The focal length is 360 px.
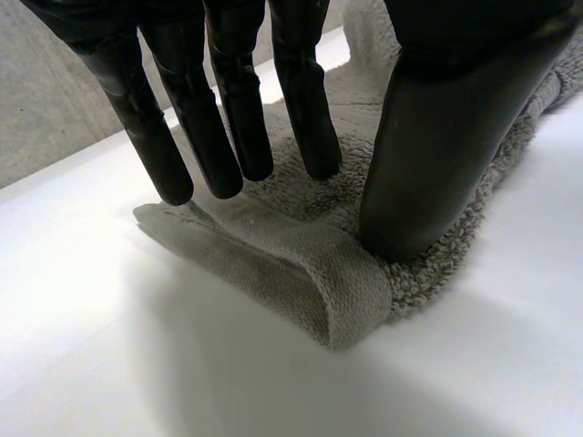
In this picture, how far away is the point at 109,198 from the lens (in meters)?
0.284

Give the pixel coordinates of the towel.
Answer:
(301, 264)

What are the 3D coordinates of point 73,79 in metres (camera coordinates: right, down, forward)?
(-0.350, -0.227, 0.567)

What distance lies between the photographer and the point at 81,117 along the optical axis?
0.585 meters

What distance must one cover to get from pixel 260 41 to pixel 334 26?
182 millimetres

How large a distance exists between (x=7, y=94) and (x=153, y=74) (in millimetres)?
217

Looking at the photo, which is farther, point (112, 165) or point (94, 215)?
point (112, 165)

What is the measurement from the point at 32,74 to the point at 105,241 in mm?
483

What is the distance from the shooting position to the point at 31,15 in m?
0.519

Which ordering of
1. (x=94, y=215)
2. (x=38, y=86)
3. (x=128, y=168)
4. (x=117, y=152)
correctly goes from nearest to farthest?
1. (x=94, y=215)
2. (x=128, y=168)
3. (x=117, y=152)
4. (x=38, y=86)

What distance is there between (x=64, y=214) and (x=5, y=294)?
0.108m

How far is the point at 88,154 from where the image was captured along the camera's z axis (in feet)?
1.690

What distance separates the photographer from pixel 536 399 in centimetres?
10.0

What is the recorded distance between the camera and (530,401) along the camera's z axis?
0.099 meters

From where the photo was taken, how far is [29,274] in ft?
0.690

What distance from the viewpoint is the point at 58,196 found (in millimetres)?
348

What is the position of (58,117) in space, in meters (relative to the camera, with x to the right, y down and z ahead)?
(-0.373, -0.166, 0.565)
